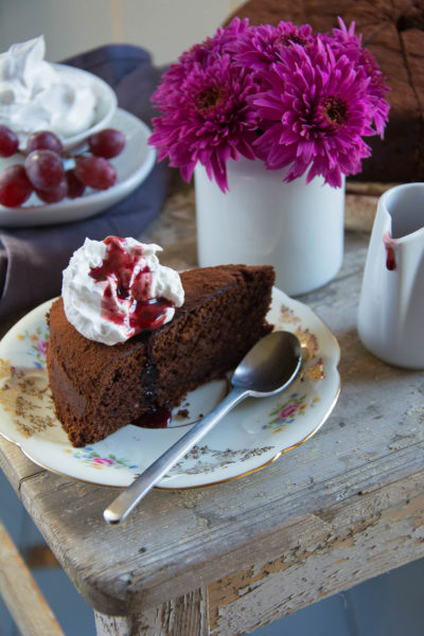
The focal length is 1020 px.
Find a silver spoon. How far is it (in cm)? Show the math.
Position in the image: (245, 384)
Opposite edges: (105, 519), (296, 339)
Span in pixels = √((296 − 105)² + (519 − 339)²) = 262 px
Real span ≈ 13.5 cm
Depth = focal length × real span ÷ span in pixels = 1020 × 13.5 ÷ 262 = 52.6 cm
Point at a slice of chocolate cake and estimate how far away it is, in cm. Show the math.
Position in the image: (156, 352)
Opposite edges: (56, 407), (270, 290)
Span in pixels = √((270 − 56)² + (407 − 290)²) = 244 px
Real span ≈ 12.6 cm
Depth = focal length × real span ÷ span in pixels = 1020 × 12.6 ÷ 244 = 52.7 cm
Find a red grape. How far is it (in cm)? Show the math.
Position in the image: (95, 172)
Opposite edges: (75, 163), (115, 180)
Span in pixels = √((115 − 75)² + (180 − 163)²) = 43 px
Real span ≈ 2.6 cm
Depth = focal length × real span ÷ span in pixels = 1020 × 2.6 ÷ 43 = 61.7 cm
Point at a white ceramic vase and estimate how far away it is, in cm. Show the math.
Position in the image: (271, 225)
Opposite edges: (196, 198), (342, 249)
Span in pixels = √((342 − 196)² + (249 − 198)²) = 155 px
Real span ≈ 8.9 cm
Depth = focal length × real span ÷ span in pixels = 1020 × 8.9 ÷ 155 = 58.6 cm
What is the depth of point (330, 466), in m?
0.495
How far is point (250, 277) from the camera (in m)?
0.549
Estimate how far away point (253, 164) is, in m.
0.563
